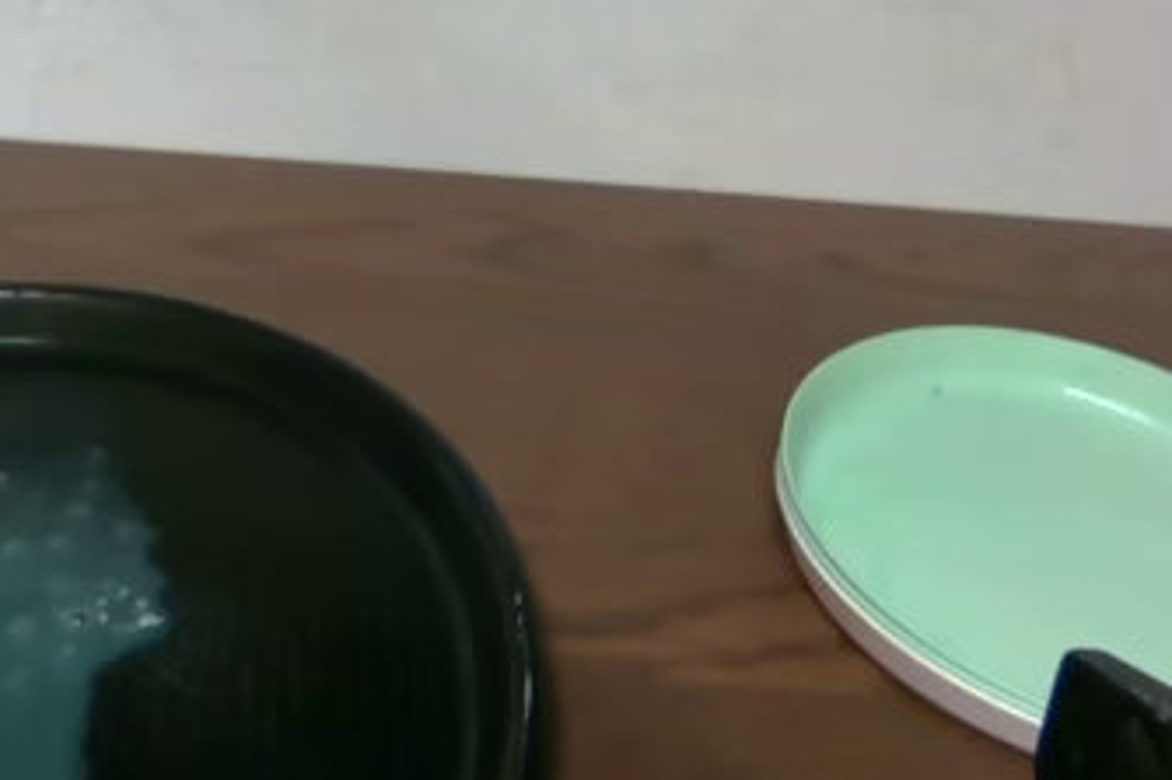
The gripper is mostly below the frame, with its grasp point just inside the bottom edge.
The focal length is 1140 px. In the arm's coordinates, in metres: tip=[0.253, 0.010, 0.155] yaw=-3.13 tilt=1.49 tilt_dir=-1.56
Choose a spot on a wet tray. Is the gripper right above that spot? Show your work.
Wet tray: at (369, 582)
Going straight down, the gripper lands: below the picture
Offset right in the picture ≈ -0.025 m
Offset up in the picture ≈ 0.198 m
Picture right, in the arm's axes = (cos(yaw), sin(yaw)) = (cos(-3.13), sin(-3.13)) = (-1.000, -0.012)
Picture up, in the arm's axes = (-sin(yaw), cos(yaw)) = (0.012, -1.000)
Move = offset right * picture right + offset up * picture up = -0.025 * (-1.000, -0.012) + 0.198 * (0.012, -1.000) = (0.027, -0.198) m
Target = tip + move = (0.253, 0.010) + (0.027, -0.198) = (0.280, -0.188) m
Length of the move = sqrt(0.027^2 + (-0.198)^2) = 0.200 m
Lined up (within 0.02 m)? 0.200 >= 0.02, so no
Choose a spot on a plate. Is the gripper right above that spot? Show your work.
Plate: at (1103, 533)
Going straight down, the gripper lands: below the picture
Offset right in the picture ≈ 0.217 m
Offset up in the picture ≈ 0.231 m
Picture right, in the arm's axes = (cos(yaw), sin(yaw)) = (cos(-3.13), sin(-3.13)) = (-1.000, -0.012)
Picture up, in the arm's axes = (-sin(yaw), cos(yaw)) = (0.012, -1.000)
Move = offset right * picture right + offset up * picture up = 0.217 * (-1.000, -0.012) + 0.231 * (0.012, -1.000) = (-0.214, -0.234) m
Target = tip + move = (0.253, 0.010) + (-0.214, -0.234) = (0.039, -0.224) m
Length of the move = sqrt((-0.214)^2 + (-0.234)^2) = 0.317 m
Lined up (within 0.02 m)? 0.317 >= 0.02, so no
